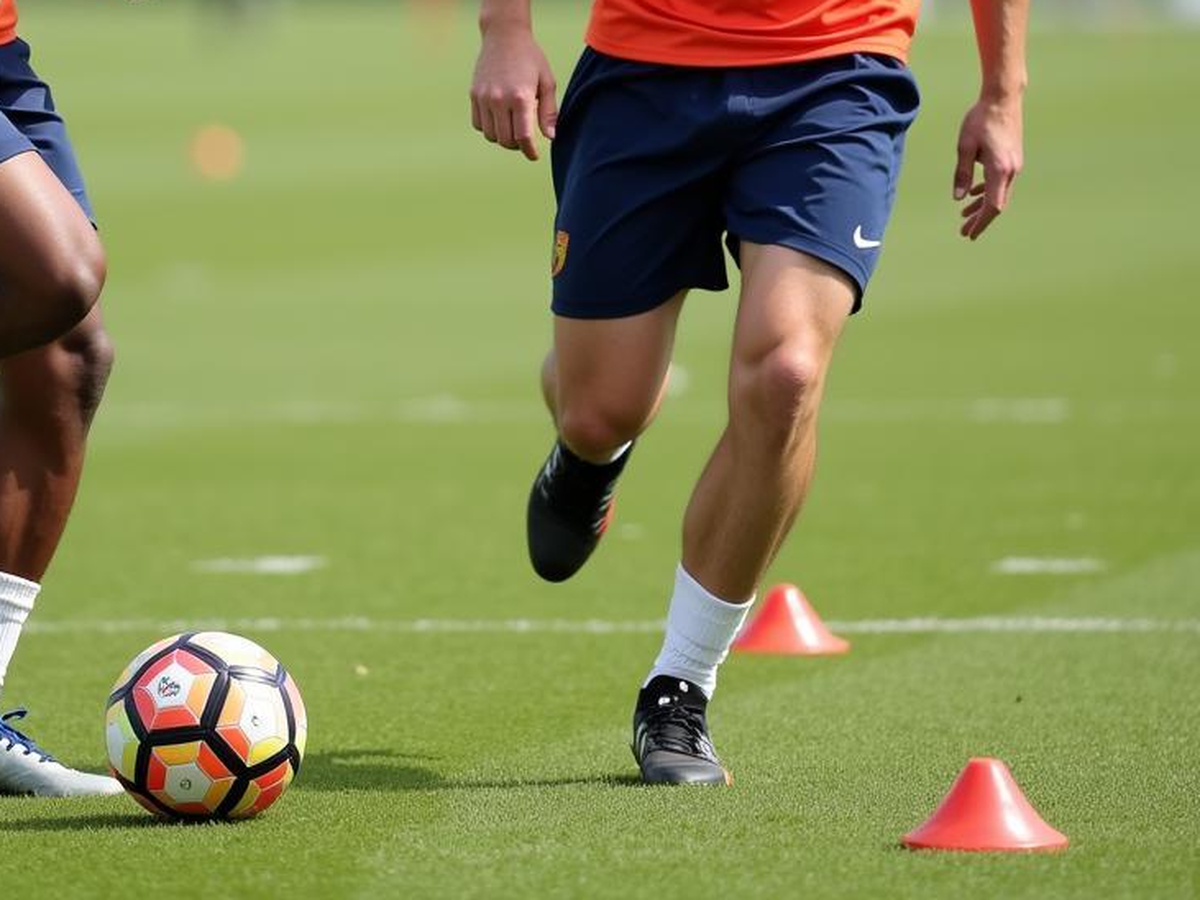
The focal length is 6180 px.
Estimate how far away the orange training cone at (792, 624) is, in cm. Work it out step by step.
Endpoints: (734, 647), (850, 646)
Real size ≈ 25.4 cm
Size in pixels = √((850 − 734)² + (647 − 646)²) = 116 px
Distance from the camera = focal length × real size / size in pixels = 6180 × 25.4 / 116 = 1353.2 cm
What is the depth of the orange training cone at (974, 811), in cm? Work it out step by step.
Endpoints: (900, 844), (1068, 844)
Real size ≈ 26.9 cm
Size in pixels = 1068 − 900 = 168 px
Distance from the camera = focal length × real size / size in pixels = 6180 × 26.9 / 168 = 989.5 cm
